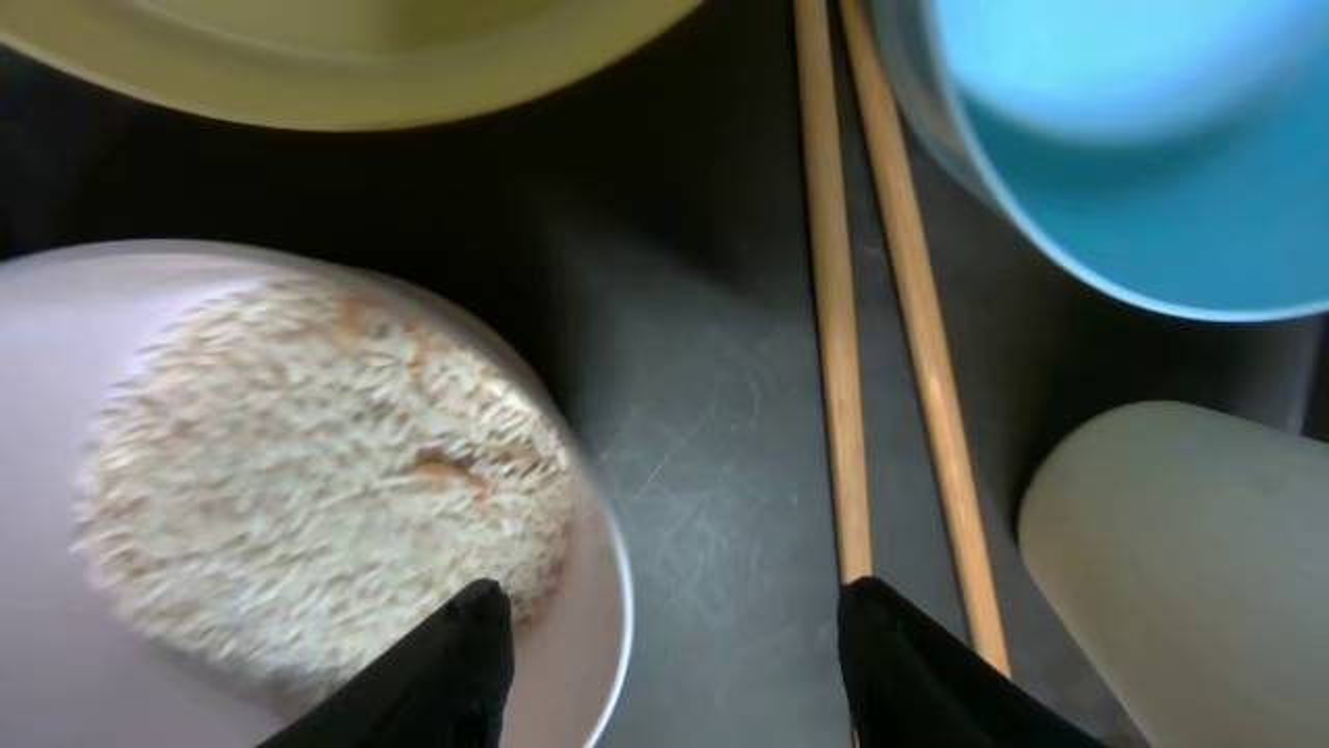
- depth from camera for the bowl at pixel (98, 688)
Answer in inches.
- Around 5.5 inches.
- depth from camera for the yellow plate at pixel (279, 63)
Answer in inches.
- Around 4.4 inches.
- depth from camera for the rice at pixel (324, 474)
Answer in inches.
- Around 5.5 inches.
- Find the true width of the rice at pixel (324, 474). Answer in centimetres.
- 9.6 centimetres, roughly.
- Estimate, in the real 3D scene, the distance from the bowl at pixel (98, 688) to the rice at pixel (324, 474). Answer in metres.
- About 0.065 metres.
